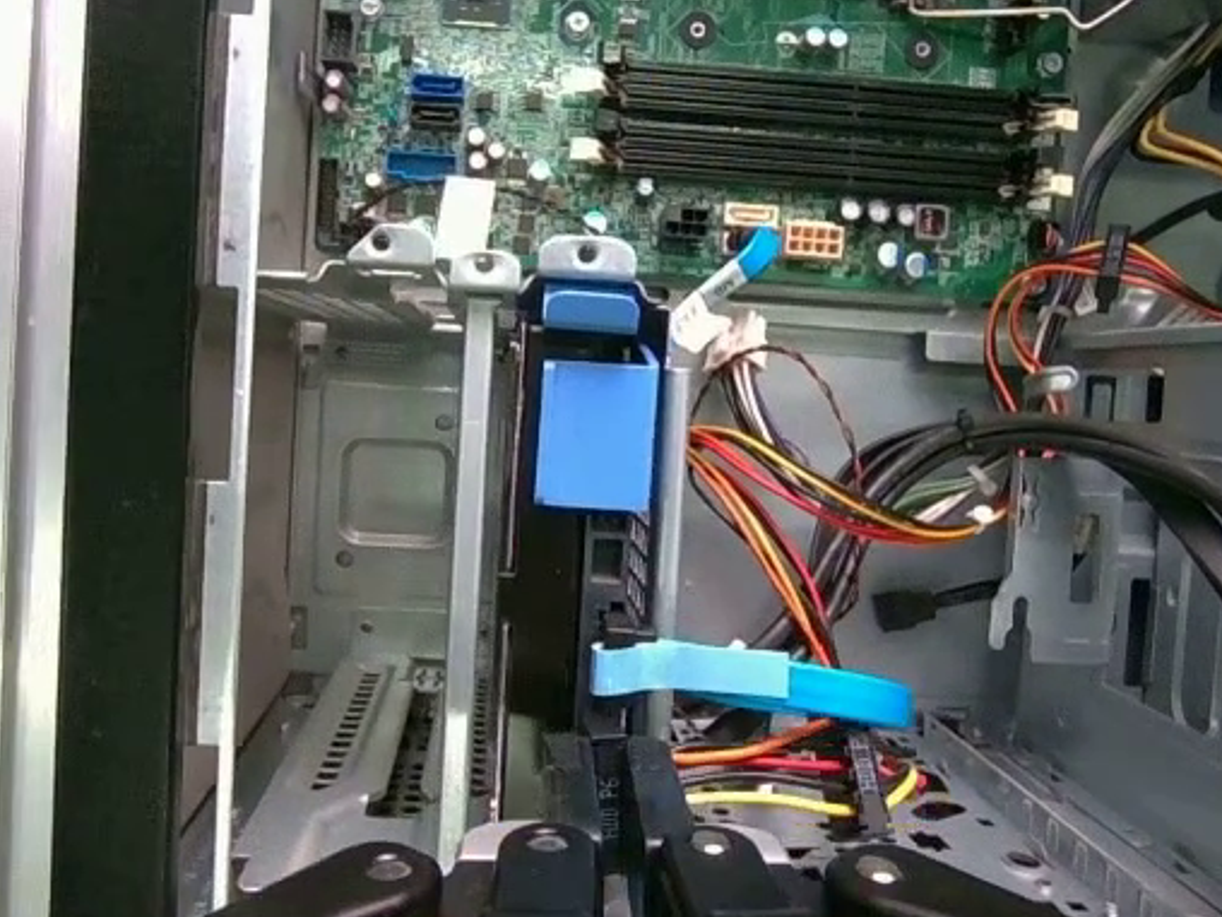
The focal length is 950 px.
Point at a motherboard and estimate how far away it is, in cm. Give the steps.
Pixel: (638, 25)
Endpoints: (321, 61), (1066, 61)
Size in pixels = 1066 - 321 = 745 px
Physical size: about 24.4 cm
Depth = focal length * physical size / size in pixels = 950 * 24.4 / 745 = 31.1 cm
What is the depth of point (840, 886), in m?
0.101
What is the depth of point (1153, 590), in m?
0.325
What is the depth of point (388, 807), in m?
0.213
